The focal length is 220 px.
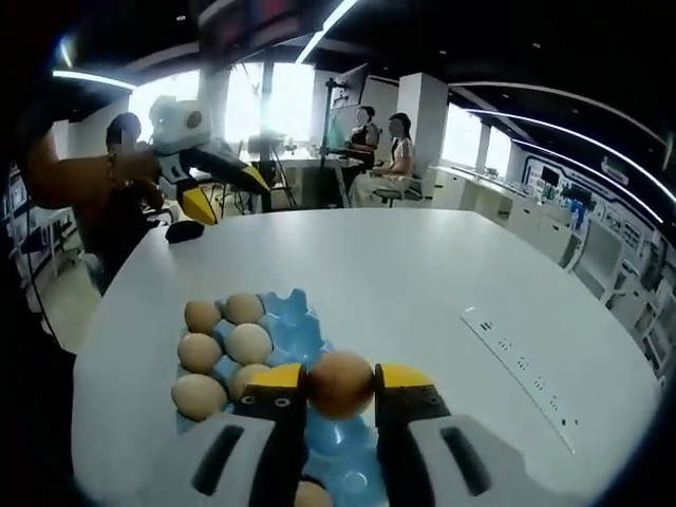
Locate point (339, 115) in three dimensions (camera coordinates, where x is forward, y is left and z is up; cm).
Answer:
(145.1, 1.1, 111.2)

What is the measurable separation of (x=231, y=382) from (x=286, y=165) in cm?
202.9

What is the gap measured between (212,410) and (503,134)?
783.3cm

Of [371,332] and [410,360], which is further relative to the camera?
[371,332]

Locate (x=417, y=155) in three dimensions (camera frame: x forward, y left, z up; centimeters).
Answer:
(184.8, -72.4, 98.6)

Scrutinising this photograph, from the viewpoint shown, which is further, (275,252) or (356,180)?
(356,180)

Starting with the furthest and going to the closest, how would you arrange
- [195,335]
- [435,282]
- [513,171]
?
[513,171] → [435,282] → [195,335]

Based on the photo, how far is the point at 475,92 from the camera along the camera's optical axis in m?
3.104

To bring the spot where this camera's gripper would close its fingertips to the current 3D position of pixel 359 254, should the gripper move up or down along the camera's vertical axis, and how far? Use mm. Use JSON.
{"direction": "up", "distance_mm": 67}

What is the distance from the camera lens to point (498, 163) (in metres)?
5.018

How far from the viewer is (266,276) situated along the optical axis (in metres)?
0.327

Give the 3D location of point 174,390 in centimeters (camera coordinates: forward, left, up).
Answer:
(10.7, 12.1, -9.5)

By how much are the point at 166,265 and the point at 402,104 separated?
460.5 cm

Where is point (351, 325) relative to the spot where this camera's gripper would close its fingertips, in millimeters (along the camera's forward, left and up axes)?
(131, -1, -24)

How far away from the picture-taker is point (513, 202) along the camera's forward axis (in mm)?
1855

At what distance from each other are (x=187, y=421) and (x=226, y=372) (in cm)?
5.7

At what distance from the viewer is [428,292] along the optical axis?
329 mm

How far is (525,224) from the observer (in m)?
1.730

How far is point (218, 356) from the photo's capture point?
15.8 centimetres

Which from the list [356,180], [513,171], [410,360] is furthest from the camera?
[513,171]

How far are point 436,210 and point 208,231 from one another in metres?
0.720

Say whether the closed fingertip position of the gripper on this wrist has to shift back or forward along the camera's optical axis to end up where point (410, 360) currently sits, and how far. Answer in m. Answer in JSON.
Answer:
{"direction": "forward", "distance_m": 0.090}

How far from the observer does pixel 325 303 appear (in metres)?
0.289

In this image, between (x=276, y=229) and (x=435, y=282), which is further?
(x=276, y=229)

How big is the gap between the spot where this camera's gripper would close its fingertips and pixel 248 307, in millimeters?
127

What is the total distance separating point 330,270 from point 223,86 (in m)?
4.502

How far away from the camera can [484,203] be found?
2809 mm
